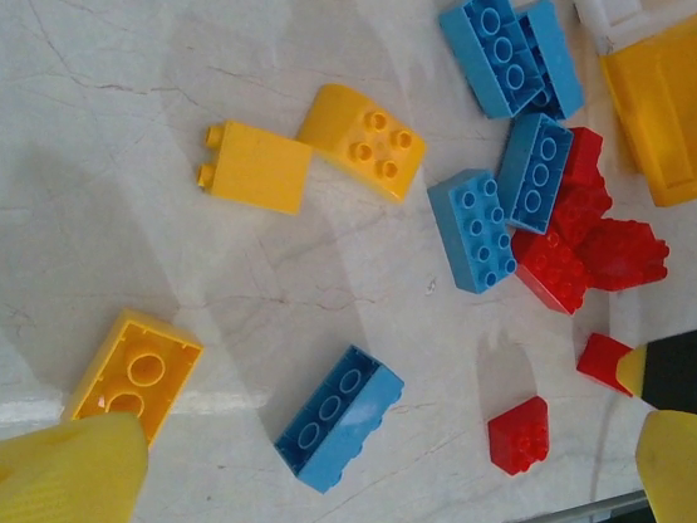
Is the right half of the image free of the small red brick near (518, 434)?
No.

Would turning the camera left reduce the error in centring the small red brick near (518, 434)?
No.

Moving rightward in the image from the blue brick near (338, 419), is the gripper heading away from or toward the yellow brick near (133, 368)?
Away from.

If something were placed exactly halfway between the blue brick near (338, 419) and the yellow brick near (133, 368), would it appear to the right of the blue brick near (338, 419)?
No.

